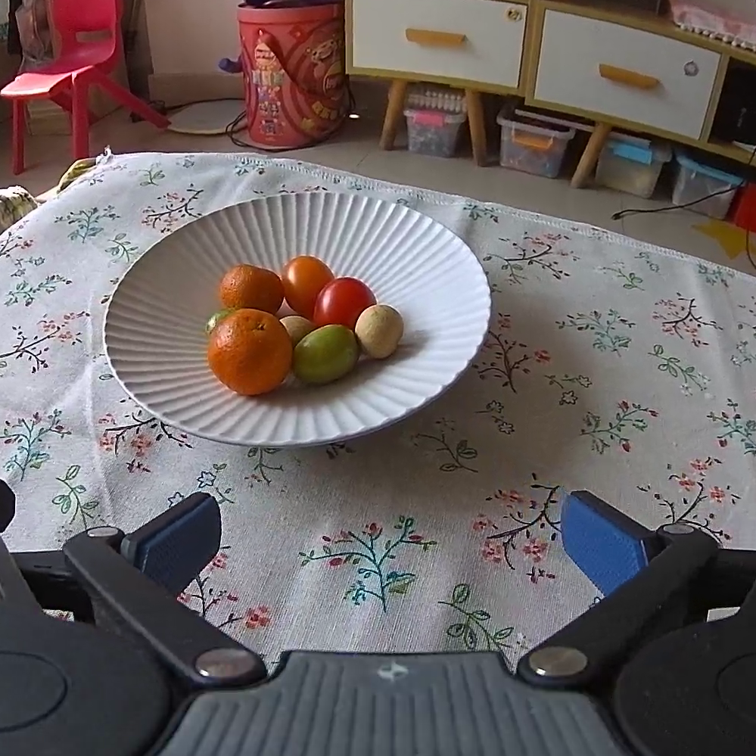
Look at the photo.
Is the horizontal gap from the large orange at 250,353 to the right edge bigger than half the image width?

yes

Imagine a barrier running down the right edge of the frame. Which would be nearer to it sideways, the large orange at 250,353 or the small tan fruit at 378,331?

the small tan fruit

